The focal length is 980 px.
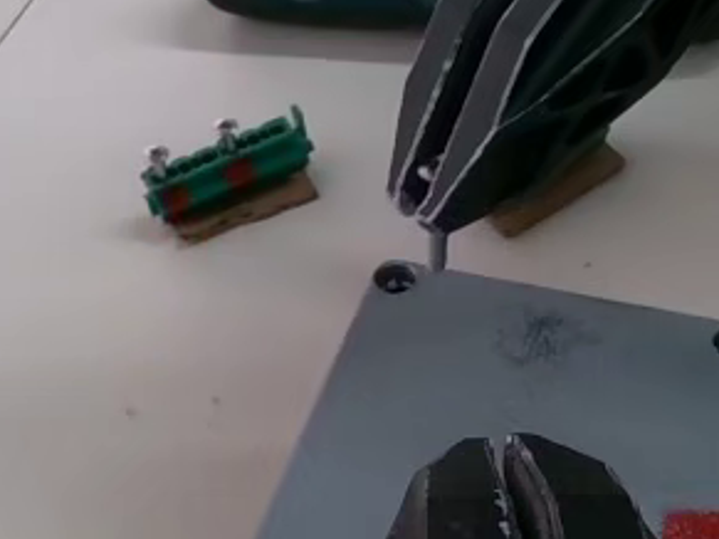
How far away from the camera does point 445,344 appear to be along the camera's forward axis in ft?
0.556

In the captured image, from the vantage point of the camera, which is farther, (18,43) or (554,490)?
(18,43)

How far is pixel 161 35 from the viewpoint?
0.356m

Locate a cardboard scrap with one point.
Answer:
(567,189)

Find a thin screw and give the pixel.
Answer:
(436, 248)

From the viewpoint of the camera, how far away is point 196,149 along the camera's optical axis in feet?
1.019

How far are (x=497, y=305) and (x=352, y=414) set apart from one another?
0.034m

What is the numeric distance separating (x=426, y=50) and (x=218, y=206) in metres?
0.142

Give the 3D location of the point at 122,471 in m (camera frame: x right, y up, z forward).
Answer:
(-0.057, -0.049, 0.233)

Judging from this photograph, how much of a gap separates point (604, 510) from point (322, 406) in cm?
9.4

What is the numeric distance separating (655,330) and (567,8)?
0.061m

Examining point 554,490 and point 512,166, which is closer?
point 554,490

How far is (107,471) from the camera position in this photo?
234 millimetres

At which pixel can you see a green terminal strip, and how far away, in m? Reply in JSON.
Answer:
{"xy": [228, 174], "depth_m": 0.280}

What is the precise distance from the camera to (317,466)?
15.5 centimetres

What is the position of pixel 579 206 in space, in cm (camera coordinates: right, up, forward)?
(6.2, 1.7, 27.4)

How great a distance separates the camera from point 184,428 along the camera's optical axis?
0.239 meters

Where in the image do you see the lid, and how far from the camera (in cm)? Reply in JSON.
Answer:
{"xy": [542, 374], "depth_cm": 16.2}

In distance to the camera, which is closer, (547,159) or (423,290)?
(547,159)

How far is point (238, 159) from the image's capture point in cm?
27.8

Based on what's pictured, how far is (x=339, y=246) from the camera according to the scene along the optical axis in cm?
27.5
